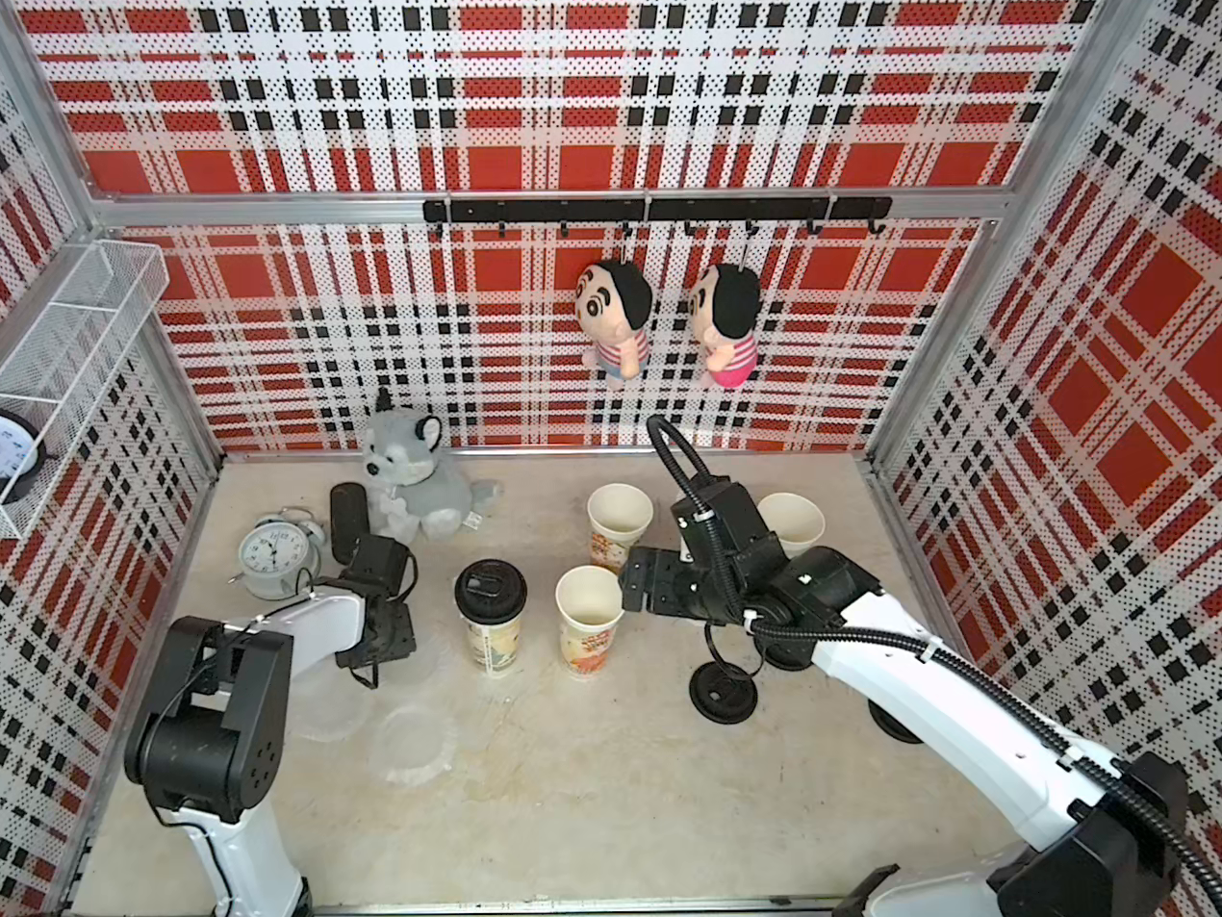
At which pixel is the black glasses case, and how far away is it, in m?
(347, 500), 1.150 m
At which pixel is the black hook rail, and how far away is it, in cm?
(813, 210), 90.4 cm
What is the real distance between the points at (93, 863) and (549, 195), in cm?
98.8
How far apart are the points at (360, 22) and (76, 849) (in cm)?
102.6
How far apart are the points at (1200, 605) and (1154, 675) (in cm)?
9.5
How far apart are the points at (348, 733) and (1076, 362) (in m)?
1.006
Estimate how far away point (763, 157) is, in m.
0.888
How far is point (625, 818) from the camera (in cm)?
85.4
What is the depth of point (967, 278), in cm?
99.4
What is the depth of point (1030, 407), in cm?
92.3
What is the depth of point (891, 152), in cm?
88.6
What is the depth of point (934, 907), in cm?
56.3
